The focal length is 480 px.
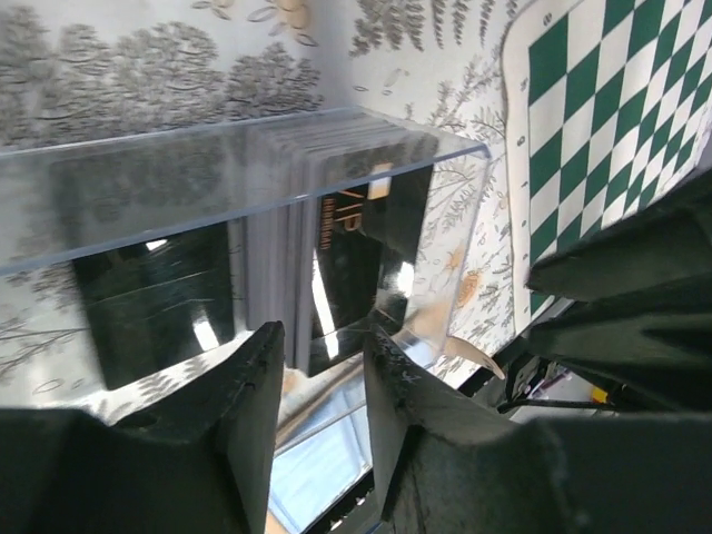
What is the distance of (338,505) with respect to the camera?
364mm

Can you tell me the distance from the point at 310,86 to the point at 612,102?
27.7cm

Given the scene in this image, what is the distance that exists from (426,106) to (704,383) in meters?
0.151

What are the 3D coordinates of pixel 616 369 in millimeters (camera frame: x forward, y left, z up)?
(151, -80, -32)

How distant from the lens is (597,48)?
307mm

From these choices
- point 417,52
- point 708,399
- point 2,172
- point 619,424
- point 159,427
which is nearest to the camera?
point 619,424

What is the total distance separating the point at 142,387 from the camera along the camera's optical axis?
18.4 cm

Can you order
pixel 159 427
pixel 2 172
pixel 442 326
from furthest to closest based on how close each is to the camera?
pixel 442 326 → pixel 2 172 → pixel 159 427

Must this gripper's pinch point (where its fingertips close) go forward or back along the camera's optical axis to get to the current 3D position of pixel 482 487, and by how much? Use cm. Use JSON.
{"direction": "back", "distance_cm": 10.6}

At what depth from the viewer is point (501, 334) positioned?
422 mm

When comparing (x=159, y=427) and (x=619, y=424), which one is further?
(x=159, y=427)

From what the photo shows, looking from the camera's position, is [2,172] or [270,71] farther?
[270,71]

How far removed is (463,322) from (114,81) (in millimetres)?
286

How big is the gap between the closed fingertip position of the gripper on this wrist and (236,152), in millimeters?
60

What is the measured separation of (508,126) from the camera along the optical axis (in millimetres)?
278

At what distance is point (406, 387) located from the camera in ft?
0.303

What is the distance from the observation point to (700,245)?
0.498 ft

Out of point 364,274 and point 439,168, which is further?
point 439,168

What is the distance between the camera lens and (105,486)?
0.036 m

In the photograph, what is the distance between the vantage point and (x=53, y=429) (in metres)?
0.031

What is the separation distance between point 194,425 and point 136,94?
0.107 m

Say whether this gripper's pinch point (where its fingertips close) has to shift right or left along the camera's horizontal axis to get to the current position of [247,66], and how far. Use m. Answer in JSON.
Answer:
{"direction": "left", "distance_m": 0.025}

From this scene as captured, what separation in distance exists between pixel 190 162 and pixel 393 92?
0.105 meters

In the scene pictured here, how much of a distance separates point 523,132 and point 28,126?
0.843 feet

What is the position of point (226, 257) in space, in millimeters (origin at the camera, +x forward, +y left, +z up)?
(181, 50, 4)

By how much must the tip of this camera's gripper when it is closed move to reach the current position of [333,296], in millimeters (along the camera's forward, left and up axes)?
(22, -3, 10)

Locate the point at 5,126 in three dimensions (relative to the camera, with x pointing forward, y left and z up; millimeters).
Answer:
(117, 90, 36)
